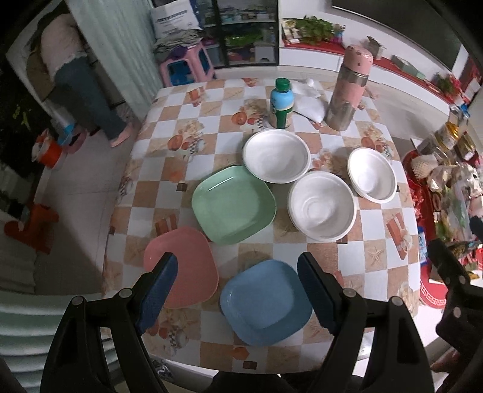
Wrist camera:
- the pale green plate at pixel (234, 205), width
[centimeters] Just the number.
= 15.8
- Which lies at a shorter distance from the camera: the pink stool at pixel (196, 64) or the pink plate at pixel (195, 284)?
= pink plate
